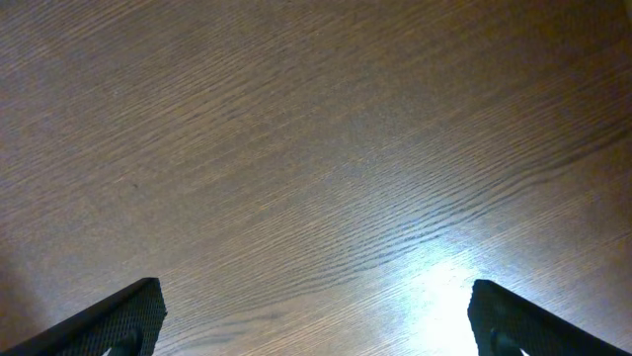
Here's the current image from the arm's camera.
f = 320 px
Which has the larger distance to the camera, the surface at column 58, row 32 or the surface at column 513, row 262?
Comparing the surface at column 58, row 32 with the surface at column 513, row 262, the object at greater depth is the surface at column 513, row 262.
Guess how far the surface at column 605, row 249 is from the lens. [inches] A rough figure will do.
Judging by eye, the surface at column 605, row 249 is 12 inches from the camera.
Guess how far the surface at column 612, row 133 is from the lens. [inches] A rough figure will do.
From the lens, the surface at column 612, row 133 is about 11 inches away.
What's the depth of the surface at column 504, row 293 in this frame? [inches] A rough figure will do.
Along the camera's viewing axis, the surface at column 504, row 293 is 3 inches out.
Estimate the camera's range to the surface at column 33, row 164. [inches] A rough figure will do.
From the viewpoint of this photo, the surface at column 33, row 164 is 10 inches away.
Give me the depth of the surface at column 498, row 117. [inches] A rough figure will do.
The camera sees the surface at column 498, row 117 at a depth of 11 inches.
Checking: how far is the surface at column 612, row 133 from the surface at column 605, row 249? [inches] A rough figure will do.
The distance separating the surface at column 612, row 133 and the surface at column 605, row 249 is roughly 4 inches.
